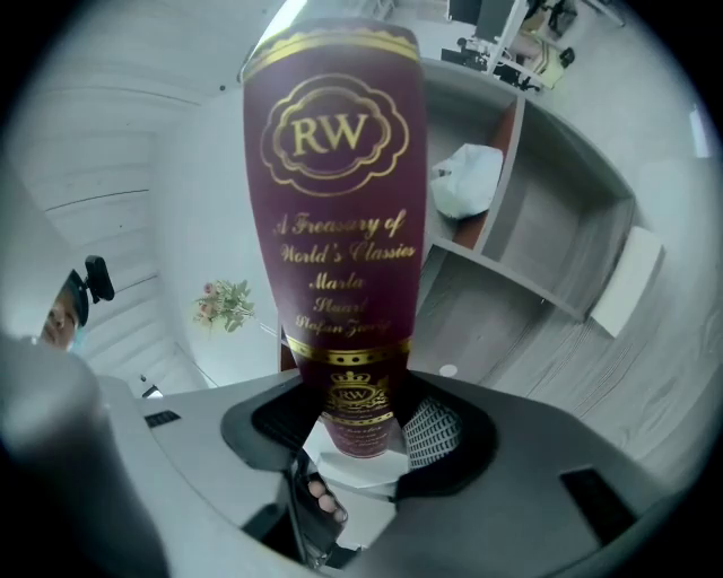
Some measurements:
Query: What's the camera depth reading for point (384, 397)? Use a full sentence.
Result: Measured from the camera, point (384, 397) is 7.6 cm away.
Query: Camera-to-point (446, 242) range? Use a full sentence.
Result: From the lens, point (446, 242) is about 21.0 cm away.
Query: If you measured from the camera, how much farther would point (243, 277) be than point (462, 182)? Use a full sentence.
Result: The range offset of point (243, 277) beyond point (462, 182) is 33.9 cm.
